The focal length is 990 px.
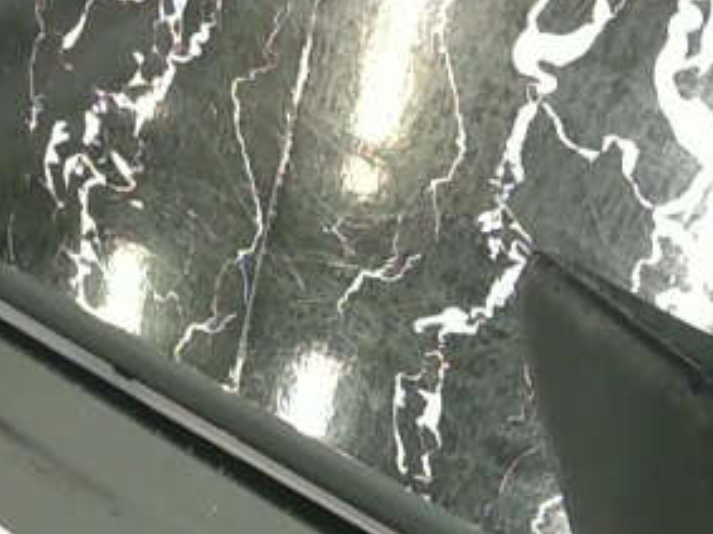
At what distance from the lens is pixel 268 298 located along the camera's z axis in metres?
0.381

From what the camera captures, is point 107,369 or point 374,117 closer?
point 374,117

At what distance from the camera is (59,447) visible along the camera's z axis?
0.475m

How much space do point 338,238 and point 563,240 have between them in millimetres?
80

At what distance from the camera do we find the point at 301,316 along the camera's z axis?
377 millimetres

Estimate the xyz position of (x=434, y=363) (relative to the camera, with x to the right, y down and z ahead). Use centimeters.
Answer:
(2.6, 3.3, 35.9)

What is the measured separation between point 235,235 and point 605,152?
5.65 inches

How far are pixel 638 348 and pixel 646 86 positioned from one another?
0.627ft

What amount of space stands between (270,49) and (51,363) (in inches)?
8.23

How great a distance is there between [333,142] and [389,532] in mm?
163

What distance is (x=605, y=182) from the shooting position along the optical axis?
0.302 m

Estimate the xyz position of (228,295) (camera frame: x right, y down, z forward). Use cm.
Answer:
(-5.1, 1.1, 39.0)

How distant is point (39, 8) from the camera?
1.222ft

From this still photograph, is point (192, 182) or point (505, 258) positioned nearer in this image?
point (505, 258)

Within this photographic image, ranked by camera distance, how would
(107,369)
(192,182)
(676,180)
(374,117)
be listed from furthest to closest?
(107,369)
(192,182)
(374,117)
(676,180)

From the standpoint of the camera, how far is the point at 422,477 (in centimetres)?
38.3

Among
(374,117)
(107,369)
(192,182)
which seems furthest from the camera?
(107,369)

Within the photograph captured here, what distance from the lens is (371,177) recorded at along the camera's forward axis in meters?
0.337

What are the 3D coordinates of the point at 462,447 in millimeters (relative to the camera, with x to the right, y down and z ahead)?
(37, 63, 368)

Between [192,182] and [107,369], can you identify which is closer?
[192,182]

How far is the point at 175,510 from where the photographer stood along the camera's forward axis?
45.5 cm

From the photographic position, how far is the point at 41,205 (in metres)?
0.417

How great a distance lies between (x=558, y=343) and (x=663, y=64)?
16.6cm
